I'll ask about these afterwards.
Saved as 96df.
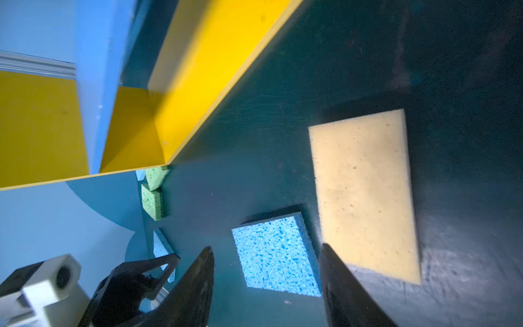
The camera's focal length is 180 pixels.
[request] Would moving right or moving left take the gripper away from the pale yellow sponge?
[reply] Left
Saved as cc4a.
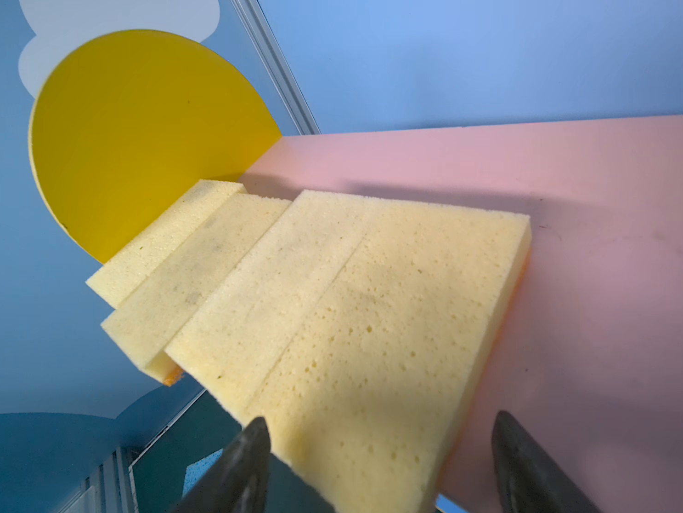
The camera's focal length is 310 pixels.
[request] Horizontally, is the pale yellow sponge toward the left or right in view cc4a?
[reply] Left
